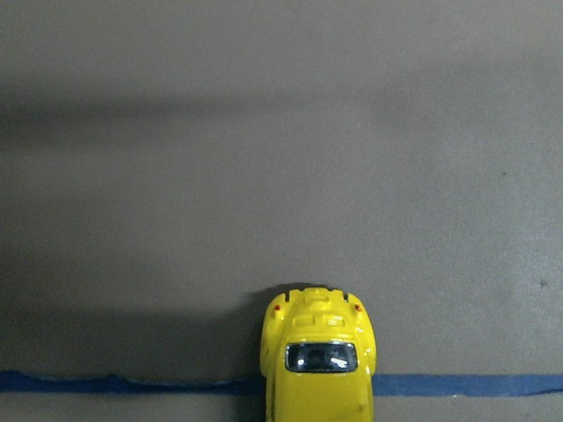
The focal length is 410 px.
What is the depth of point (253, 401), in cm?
18.3
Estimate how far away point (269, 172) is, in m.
0.18
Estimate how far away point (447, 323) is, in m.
0.18
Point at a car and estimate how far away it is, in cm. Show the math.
Position in the image: (318, 343)
Edge pixels: (260, 354), (376, 354)
Size in the image = 376 - 260 = 116 px
True size ≈ 4.5 cm
Depth = focal length · true size / size in the image = 410 · 4.5 / 116 = 15.9 cm
